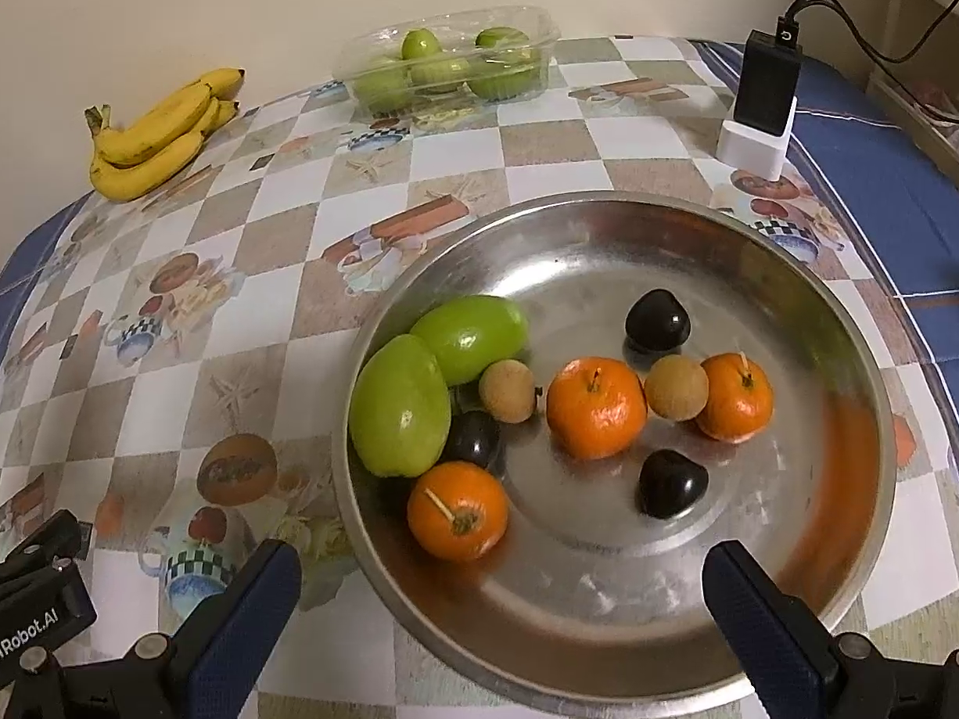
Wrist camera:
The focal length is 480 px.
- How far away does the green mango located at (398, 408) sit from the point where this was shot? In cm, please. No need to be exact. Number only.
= 17
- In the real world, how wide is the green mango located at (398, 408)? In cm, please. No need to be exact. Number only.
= 4
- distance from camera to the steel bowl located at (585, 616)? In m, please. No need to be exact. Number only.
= 0.17
